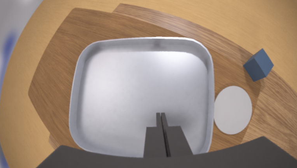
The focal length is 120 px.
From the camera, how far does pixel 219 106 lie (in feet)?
0.670

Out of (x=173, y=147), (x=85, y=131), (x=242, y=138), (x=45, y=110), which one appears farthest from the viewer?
(x=45, y=110)

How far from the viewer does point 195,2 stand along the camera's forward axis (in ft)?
3.239

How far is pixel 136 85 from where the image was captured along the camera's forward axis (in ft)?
0.796

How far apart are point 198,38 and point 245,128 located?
233mm

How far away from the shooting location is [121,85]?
248 mm

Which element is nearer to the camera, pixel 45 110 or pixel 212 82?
pixel 212 82

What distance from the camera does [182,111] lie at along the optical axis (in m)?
0.217

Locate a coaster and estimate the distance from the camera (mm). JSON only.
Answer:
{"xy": [232, 110], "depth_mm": 197}

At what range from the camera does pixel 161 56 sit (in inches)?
9.69

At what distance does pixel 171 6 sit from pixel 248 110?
1.178 m

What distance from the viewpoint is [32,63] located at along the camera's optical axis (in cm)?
129.1

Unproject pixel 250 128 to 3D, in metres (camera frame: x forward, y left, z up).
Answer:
(0.183, -0.227, -0.100)

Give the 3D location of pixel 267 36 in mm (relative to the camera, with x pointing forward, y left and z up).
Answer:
(774, -1335, 533)

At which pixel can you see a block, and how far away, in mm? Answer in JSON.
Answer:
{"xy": [258, 65], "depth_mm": 163}

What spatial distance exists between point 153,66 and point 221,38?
18.2 centimetres

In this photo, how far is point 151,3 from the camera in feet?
3.495

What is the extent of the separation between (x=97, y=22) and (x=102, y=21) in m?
0.019

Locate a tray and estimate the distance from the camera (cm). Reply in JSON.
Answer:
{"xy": [139, 91], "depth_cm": 23.9}

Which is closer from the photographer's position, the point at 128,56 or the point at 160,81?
the point at 160,81
